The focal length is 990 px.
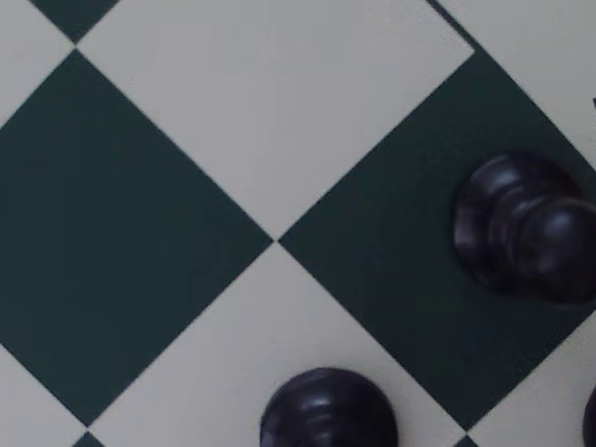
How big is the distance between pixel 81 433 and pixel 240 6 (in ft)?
0.198

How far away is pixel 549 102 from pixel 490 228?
20 mm

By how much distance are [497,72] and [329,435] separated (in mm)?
50

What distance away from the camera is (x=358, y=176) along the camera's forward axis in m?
0.123

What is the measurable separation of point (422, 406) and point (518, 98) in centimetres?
4.3

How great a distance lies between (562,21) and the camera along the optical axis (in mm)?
120

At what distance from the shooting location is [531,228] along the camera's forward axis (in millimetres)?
99

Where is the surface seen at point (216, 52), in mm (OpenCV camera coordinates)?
(-10, -22, 121)

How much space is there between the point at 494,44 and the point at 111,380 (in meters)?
0.067

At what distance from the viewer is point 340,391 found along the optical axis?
0.397 feet

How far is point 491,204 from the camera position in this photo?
0.116 meters

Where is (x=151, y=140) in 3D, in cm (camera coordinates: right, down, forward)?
(-1.8, -1.1, 12.3)

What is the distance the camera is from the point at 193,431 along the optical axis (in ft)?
0.420

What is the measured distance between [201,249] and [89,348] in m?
0.020

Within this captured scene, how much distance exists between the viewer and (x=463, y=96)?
122mm

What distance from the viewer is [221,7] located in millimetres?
120

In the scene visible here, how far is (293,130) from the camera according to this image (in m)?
0.122

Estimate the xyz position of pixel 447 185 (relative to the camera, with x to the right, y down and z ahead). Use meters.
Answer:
(0.019, -0.005, 0.123)
